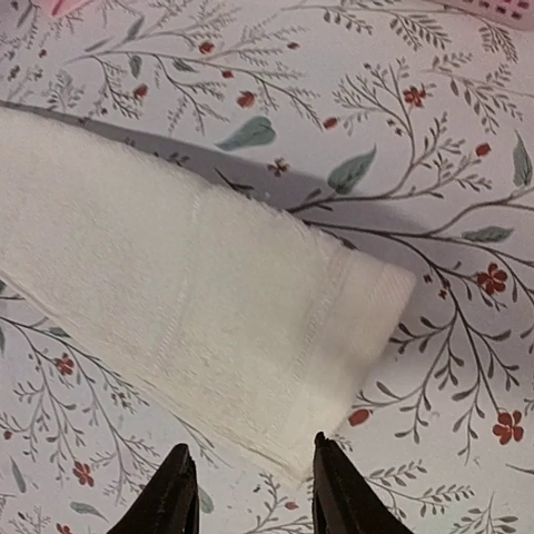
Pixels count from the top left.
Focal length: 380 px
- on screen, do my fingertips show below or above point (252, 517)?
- above
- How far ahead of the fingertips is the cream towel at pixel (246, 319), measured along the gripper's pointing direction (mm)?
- 99 millimetres
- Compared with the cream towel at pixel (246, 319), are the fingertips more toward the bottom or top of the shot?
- bottom
